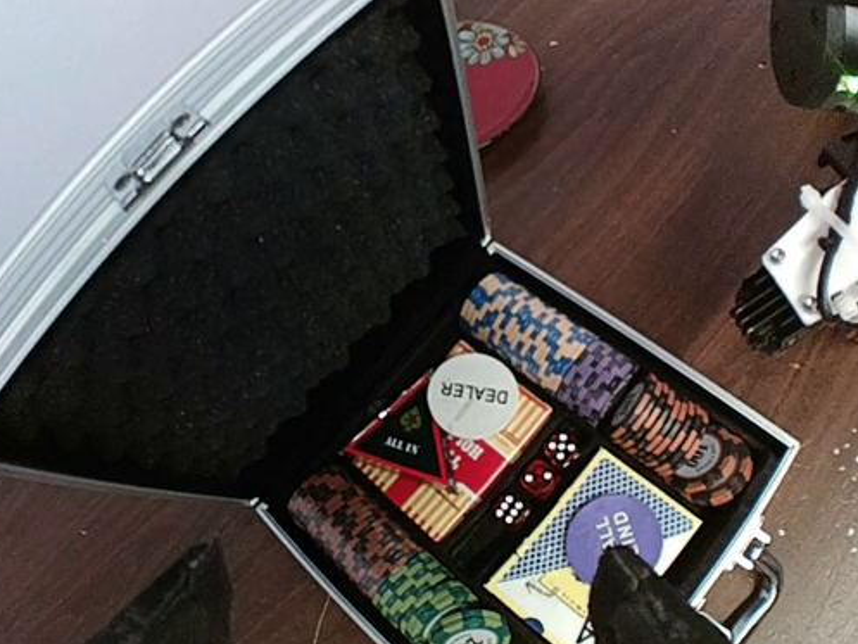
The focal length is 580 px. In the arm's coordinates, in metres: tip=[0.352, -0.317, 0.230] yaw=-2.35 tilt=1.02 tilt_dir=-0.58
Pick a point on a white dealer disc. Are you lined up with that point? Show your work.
White dealer disc: pixel (470, 391)
Spot straight below the gripper: (530, 593)
Error right in the image ≈ -0.023 m
Error up in the image ≈ 0.105 m
Image right, in the arm's axes = (cos(yaw), sin(yaw)) = (cos(-2.35), sin(-2.35)) = (-0.703, -0.711)
Image up, in the arm's axes = (-sin(yaw), cos(yaw)) = (0.711, -0.703)
Move = error right · image right + error up · image up = -0.023 · (-0.703, -0.711) + 0.105 · (0.711, -0.703) = (0.091, -0.057) m
Target = tip + move = (0.352, -0.317) + (0.091, -0.057) = (0.443, -0.374) m
Length of the move = √(0.091² + (-0.057)²) = 0.107 m
Lined up (within 0.02 m)? 0.107 ≥ 0.02, so no
